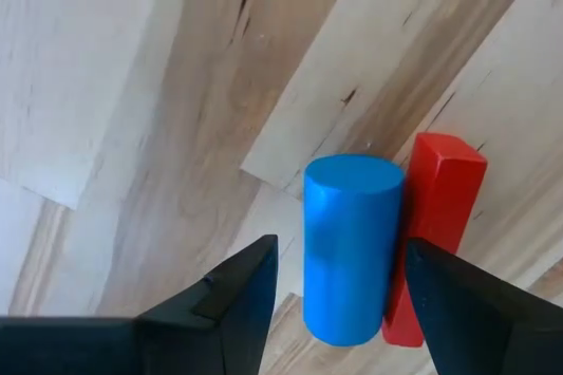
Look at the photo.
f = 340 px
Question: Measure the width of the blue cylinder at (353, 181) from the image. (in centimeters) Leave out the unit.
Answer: 2.8

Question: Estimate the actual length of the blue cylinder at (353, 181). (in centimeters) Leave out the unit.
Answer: 6.5

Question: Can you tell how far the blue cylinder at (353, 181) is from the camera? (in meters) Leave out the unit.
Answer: 0.098

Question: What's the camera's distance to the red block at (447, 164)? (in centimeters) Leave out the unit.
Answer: 9.3

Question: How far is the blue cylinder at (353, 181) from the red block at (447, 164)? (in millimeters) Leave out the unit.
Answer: 26

